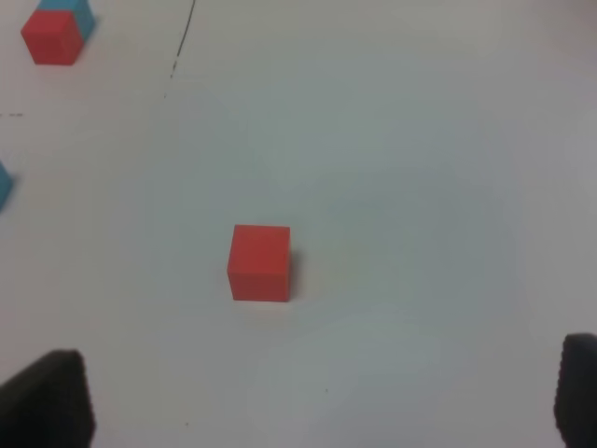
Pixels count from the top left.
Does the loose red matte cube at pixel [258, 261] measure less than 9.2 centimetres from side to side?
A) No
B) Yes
B)
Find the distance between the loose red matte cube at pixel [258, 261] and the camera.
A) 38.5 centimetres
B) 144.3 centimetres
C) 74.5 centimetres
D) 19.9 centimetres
A)
